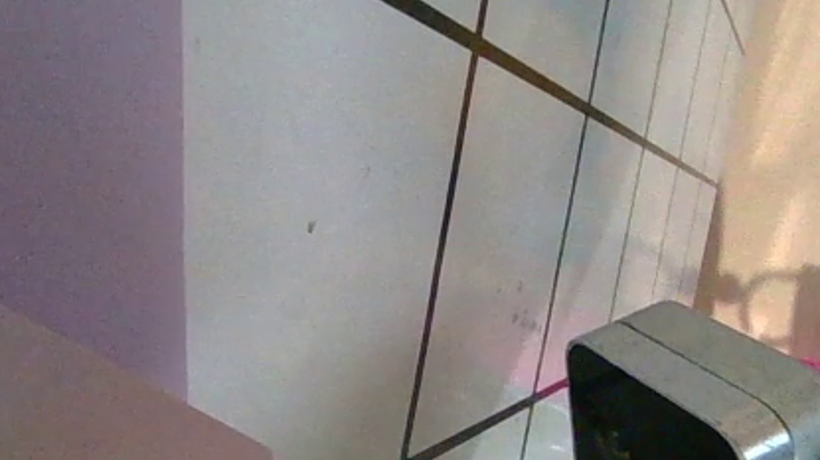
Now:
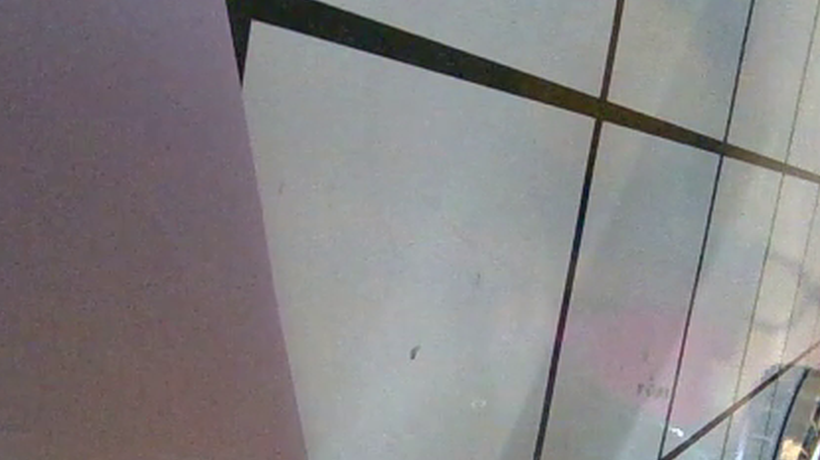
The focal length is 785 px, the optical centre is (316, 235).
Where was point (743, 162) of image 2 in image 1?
[606, 128]
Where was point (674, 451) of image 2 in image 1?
[549, 388]
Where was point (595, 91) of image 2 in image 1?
[471, 26]
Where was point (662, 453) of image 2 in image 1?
[537, 387]
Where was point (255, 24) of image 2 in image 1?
out of view
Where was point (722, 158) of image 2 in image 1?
[587, 119]
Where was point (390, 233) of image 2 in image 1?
[290, 112]
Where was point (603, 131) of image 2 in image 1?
[479, 66]
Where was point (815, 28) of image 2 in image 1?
[669, 19]
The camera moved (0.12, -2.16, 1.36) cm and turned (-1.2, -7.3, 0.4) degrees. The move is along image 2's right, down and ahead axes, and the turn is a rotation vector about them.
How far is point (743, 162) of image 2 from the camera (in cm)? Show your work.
Match in image 1: (606, 128)
Lens distortion: small
With the camera's turn undone = (606, 128) rotated by (1.2, 7.3, -0.4) degrees = (726, 102)
Disparity in y = 102 - 162 = -60 px
Pixels from centre = 102 - 235 = -133 px
Depth = (focal length × move down - pixels from centre × move ahead) / disparity = (785 × (-2.16) - (-133) × 1.36) / (-60) = (-1695.6 - (-180.88)) / (-60) = -1514.72 / (-60) = 25.2 cm
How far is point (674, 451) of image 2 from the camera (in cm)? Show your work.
Match in image 1: (549, 388)
Lens distortion: small
With the camera's turn undone = (549, 388) rotated by (1.2, 7.3, -0.4) degrees = (663, 376)
Disparity in y = 376 - 451 = -75 px
Pixels from centre = 376 - 235 = 141 px
Depth = (focal length × move down - pixels from centre × move ahead) / disparity = (785 × (-2.16) - 141 × 1.36) / (-75) = (-1695.6 - 191.76) / (-75) = -1887.36 / (-75) = 25.2 cm
